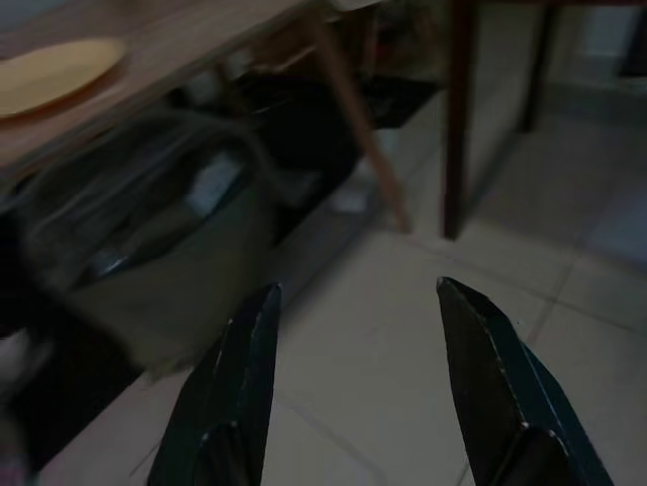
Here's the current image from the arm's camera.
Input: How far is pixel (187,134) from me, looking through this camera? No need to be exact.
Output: 88 centimetres
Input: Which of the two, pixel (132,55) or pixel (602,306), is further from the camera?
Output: Pixel (602,306)
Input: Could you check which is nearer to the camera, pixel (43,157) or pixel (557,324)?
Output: Pixel (43,157)
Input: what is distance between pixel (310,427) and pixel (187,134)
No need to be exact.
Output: 66 centimetres
